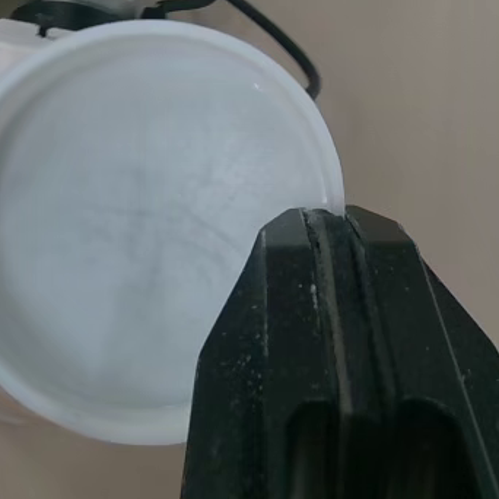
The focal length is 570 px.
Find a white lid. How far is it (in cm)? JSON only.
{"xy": [110, 181], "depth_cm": 10.4}
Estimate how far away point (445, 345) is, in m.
0.06
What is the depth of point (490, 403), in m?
0.06
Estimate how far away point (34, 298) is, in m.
0.10
